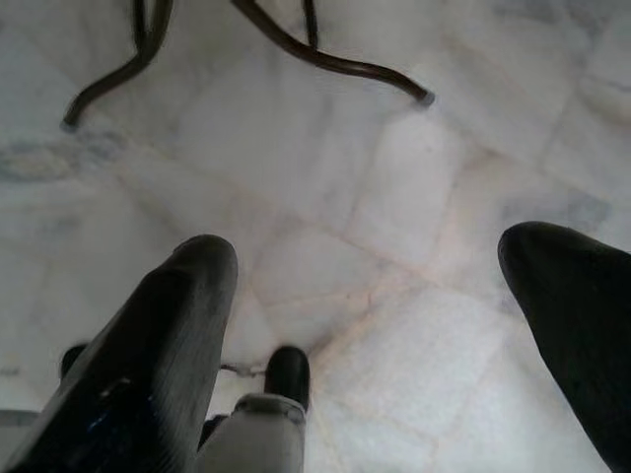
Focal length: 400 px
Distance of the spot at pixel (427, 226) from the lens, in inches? I'd estimate 25.9 in.
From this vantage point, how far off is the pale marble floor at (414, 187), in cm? It's about 66.7 cm away.
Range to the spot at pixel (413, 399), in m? Depth: 0.619 m.
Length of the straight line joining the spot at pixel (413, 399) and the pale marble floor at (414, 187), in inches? 13.4 in or so.
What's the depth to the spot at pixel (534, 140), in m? It's 0.687 m away.
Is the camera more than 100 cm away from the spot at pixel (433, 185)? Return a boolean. false
